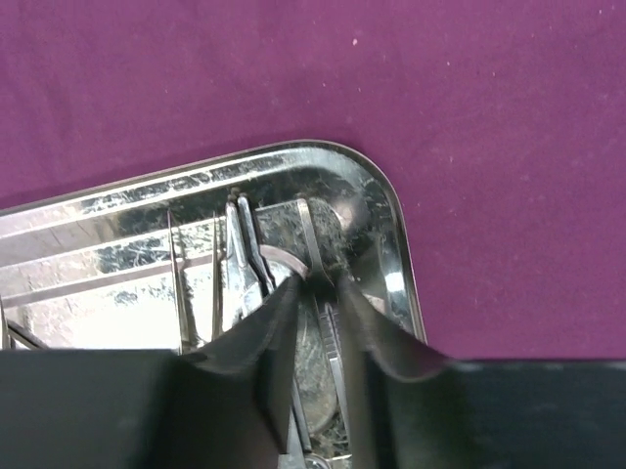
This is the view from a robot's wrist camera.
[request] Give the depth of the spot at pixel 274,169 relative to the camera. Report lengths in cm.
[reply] about 14.0 centimeters
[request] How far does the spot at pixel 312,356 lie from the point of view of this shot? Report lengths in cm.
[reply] about 15.9 centimeters
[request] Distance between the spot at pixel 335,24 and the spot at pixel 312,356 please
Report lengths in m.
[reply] about 0.126 meters
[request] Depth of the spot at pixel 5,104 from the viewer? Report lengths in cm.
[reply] about 14.0 centimeters
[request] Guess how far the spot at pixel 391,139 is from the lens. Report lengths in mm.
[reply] about 140 millimeters
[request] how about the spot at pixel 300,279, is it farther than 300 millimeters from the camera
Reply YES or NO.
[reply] NO
